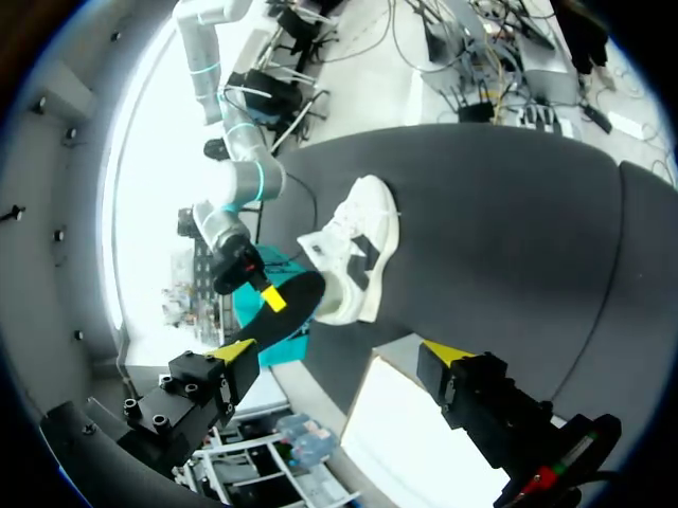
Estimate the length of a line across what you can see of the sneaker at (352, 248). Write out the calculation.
Real size ~ 23.5 cm
Opposite edges: (342, 203), (368, 322)
Size in pixels = sqrt((368 - 342)**2 + (322 - 203)**2) = 122 px
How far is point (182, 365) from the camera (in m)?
0.061
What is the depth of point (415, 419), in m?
0.230
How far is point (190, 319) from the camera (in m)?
2.958
